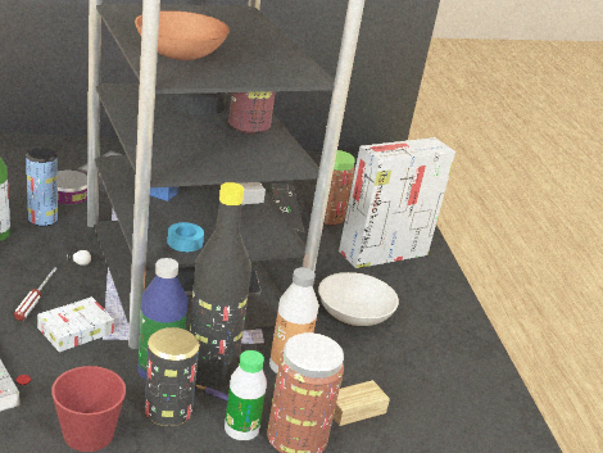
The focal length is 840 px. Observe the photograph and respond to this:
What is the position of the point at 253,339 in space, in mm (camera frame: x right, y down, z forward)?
(-74, 174, 1293)

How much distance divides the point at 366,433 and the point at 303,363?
0.646 ft

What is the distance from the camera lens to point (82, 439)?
40.35 inches

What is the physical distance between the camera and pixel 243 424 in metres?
1.089

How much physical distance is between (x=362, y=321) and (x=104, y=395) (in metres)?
0.439

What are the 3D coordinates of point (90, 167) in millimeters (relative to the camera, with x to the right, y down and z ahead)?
(-368, -104, 1456)

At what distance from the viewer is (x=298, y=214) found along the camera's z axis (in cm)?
159.3

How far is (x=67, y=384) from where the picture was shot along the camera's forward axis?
1.057 metres

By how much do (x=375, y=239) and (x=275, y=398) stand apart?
508mm

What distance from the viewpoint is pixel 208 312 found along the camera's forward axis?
1.123 m

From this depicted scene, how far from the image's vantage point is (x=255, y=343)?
1.289m

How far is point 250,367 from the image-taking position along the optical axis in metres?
1.053

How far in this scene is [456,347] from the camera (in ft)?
4.464

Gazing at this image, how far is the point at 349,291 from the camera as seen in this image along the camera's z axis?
4.702 ft

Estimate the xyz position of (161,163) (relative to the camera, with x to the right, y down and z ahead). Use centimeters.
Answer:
(-19.6, -8.8, 117.2)
